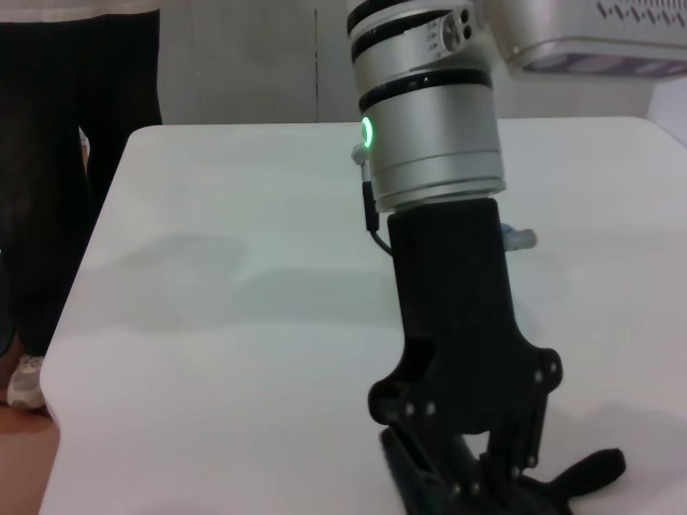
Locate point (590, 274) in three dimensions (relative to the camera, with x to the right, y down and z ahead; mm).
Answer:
(184, 11, 501)

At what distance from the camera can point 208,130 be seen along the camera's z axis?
692mm

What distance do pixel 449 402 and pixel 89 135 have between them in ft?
3.564

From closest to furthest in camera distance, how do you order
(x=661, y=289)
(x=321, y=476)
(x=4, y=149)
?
(x=321, y=476)
(x=661, y=289)
(x=4, y=149)

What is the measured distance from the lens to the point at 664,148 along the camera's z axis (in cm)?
68.9

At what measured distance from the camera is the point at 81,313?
442 mm

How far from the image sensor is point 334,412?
1.237 ft

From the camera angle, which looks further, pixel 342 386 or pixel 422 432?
pixel 342 386

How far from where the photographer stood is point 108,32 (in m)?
1.062

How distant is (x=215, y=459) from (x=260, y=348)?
3.48 inches

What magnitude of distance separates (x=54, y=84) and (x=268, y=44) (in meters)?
0.715

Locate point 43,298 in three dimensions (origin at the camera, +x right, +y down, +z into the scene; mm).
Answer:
(-568, 73, 1211)

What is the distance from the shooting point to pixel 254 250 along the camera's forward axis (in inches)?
20.15

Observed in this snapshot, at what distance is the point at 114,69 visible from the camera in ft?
3.647

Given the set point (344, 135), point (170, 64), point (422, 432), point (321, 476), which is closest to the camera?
point (422, 432)

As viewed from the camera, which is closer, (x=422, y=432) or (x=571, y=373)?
(x=422, y=432)

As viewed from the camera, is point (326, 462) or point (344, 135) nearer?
point (326, 462)

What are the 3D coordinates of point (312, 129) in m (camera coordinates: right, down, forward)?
(-0.041, -0.140, 0.697)

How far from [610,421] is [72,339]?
334 mm

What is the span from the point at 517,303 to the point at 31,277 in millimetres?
991

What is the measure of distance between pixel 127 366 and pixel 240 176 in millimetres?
255

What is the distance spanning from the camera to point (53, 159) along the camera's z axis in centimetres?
108.6

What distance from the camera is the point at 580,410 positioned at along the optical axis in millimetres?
386
